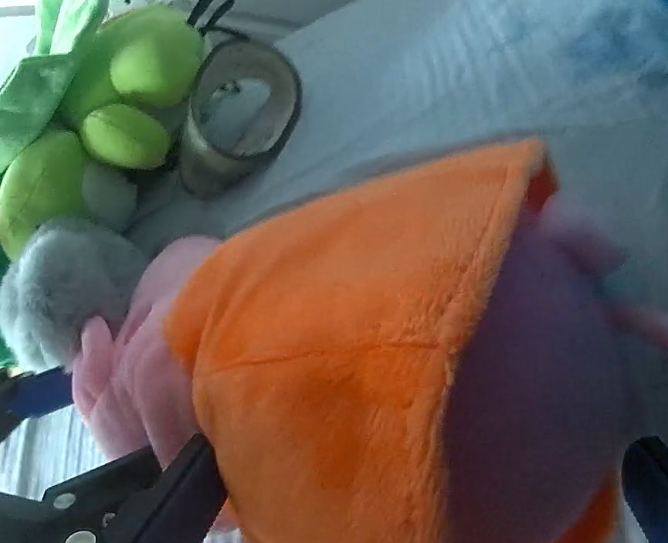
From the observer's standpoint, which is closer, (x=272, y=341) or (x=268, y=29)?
(x=272, y=341)

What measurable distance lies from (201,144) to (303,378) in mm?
211

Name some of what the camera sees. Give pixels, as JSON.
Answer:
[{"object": "orange dress", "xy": [347, 361]}]

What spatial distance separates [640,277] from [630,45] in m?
0.142

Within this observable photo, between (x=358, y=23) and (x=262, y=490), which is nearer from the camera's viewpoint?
(x=262, y=490)

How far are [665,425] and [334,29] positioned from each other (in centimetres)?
37.4

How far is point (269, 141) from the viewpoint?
11.23 inches

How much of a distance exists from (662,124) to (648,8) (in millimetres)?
111

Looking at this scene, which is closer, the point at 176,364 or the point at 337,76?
the point at 176,364

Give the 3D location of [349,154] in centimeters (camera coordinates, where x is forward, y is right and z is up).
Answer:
(24.2, 0.7, 6.1)

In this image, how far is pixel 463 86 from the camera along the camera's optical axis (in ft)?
0.751

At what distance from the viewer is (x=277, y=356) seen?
0.087 meters

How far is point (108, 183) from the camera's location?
284 millimetres

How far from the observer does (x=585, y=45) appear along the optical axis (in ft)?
0.664

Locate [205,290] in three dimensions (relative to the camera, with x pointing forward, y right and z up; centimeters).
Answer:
(11.4, -3.2, -0.4)

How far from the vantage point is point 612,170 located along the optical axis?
0.505 ft

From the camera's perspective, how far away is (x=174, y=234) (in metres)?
0.296

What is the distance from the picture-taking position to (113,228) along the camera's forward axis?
0.297 m
